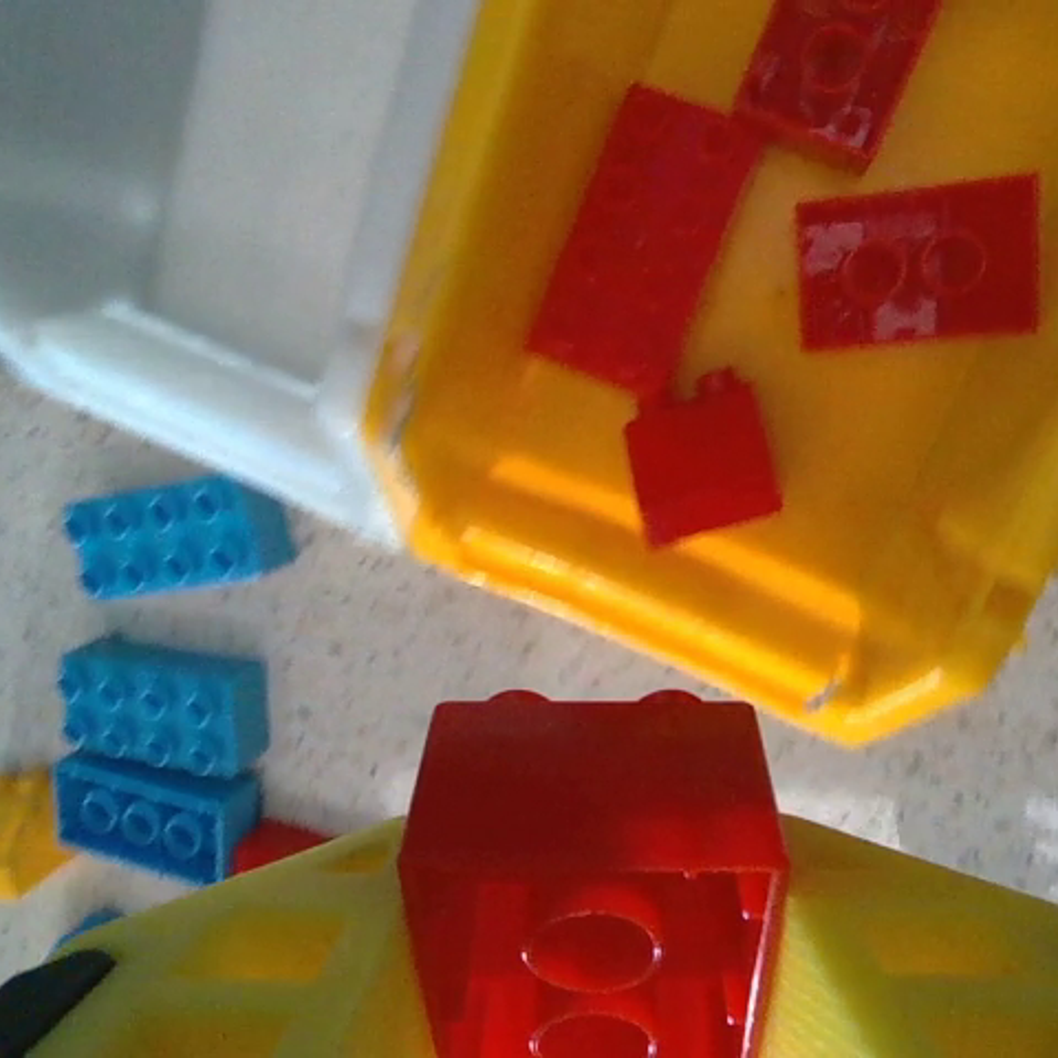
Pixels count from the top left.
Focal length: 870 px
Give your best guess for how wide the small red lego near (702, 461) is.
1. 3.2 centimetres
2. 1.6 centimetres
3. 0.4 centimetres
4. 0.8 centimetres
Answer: 1
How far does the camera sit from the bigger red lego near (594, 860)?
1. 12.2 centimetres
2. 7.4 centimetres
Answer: 2
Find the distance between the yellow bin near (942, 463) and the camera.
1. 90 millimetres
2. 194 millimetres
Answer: 2
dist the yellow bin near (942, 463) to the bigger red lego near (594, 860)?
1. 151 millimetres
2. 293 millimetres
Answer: 1
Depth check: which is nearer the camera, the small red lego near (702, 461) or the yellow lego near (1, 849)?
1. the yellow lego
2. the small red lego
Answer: 2
